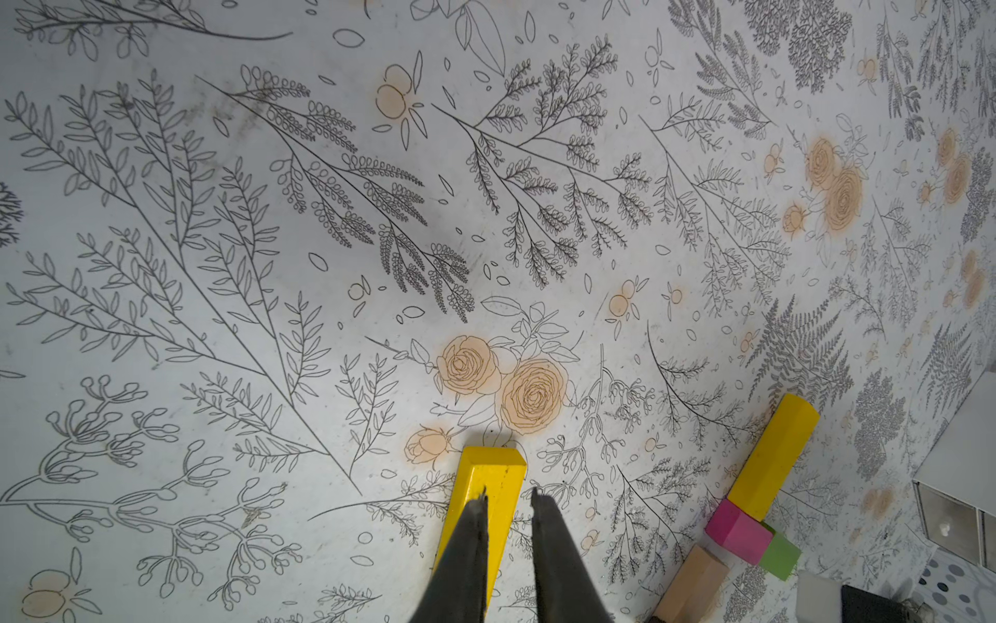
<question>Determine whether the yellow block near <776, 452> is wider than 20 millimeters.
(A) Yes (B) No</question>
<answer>A</answer>
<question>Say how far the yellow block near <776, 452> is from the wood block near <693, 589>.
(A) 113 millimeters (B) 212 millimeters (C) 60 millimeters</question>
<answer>A</answer>
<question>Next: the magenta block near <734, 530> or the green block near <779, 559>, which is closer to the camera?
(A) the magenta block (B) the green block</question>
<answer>A</answer>
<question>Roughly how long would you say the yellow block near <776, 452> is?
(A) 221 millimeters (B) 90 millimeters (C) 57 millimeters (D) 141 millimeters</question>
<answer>B</answer>
